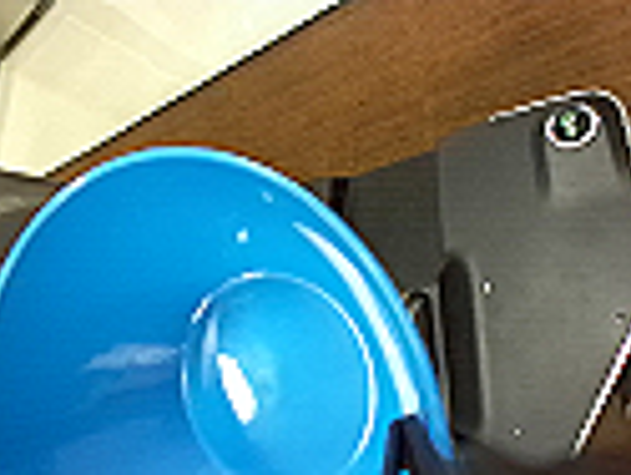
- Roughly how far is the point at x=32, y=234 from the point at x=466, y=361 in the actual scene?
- 17.7 in.
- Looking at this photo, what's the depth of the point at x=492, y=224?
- 21.3 in.
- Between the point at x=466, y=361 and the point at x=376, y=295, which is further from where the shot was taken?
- The point at x=466, y=361.
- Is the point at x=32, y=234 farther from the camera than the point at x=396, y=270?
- No.
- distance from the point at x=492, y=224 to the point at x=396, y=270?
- 6.0 in.
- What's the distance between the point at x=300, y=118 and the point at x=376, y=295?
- 35.1 in.
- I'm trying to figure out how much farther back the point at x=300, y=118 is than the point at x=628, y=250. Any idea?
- 21.6 in.
